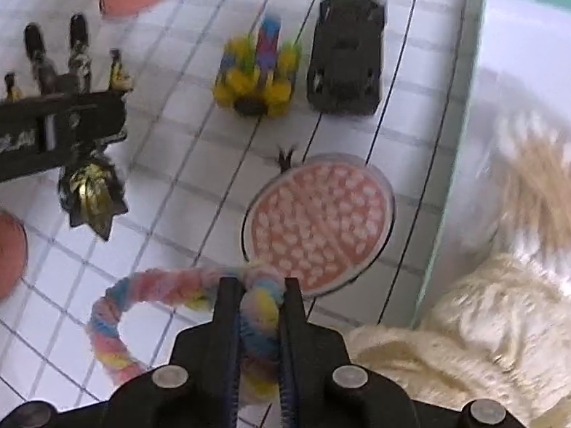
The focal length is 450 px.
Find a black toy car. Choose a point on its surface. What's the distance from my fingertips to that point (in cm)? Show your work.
Where the fingertips would meet: pixel (256, 296), depth ≈ 12.9 cm
Black toy car: pixel (343, 76), depth ≈ 19.3 cm
Forward = object depth - fingertip depth = 19.3 - 12.9 = 6.4 cm
Right of the fingertips ≈ 3.9 cm
Down from the fingertips ≈ -7.9 cm
Total distance = √(forward² + right² + down²) = √(6.4² + 3.9² + (-7.9)²) = 10.9 cm
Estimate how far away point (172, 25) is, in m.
0.27
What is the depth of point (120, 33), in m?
0.28
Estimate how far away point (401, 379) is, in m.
0.12
